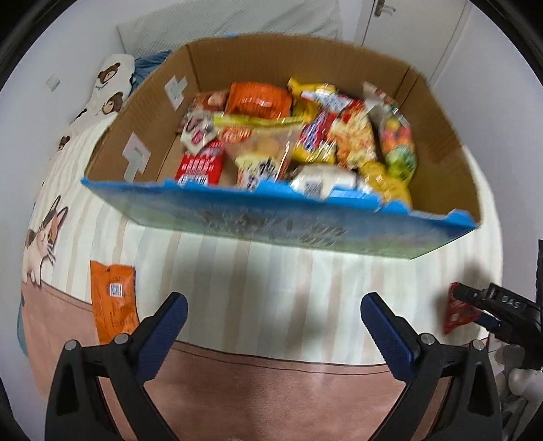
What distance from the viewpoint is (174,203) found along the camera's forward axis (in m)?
0.15

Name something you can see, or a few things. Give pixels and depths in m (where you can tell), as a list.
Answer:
- snack-filled cardboard box (271,222)
- orange packet (114,301): 0.190 m

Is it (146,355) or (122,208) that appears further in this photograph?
(122,208)

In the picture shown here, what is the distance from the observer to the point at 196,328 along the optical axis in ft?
0.68

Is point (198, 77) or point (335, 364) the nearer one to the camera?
point (335, 364)

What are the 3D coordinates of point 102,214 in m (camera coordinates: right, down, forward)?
(-0.256, -0.014, 0.247)

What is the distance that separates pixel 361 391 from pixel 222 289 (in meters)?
0.22

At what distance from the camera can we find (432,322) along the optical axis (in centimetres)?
20.2

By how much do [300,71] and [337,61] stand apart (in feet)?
0.18

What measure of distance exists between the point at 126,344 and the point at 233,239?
0.19 meters

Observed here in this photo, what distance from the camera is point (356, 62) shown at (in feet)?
0.69

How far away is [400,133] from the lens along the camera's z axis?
21.4cm

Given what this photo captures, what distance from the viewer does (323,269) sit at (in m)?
0.23

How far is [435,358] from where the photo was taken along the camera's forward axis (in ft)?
0.16

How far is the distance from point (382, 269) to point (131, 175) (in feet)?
1.03

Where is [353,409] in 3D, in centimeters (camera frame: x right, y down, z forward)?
(10.3, 23.7, 17.2)

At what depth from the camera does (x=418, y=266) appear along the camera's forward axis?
0.758 feet

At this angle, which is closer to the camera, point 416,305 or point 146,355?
point 146,355
